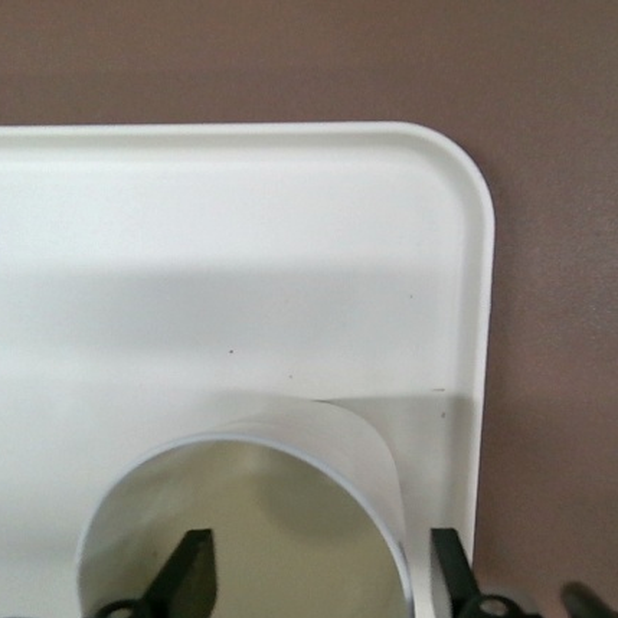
The gap between the jaw tips and the cup at [293, 486] is about 36 mm.
